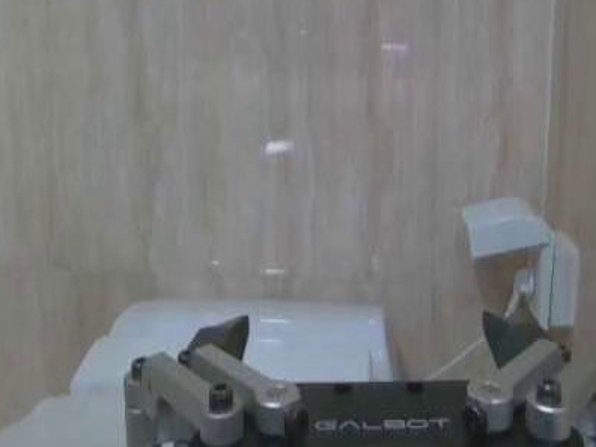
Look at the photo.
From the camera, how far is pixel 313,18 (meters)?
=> 0.812
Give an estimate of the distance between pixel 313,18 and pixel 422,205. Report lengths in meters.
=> 0.305
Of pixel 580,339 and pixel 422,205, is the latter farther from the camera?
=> Yes.
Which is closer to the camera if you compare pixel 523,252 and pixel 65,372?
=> pixel 523,252
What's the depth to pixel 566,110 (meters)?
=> 0.705
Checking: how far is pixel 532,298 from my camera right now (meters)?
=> 0.743
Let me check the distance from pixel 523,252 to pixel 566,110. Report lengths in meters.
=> 0.188
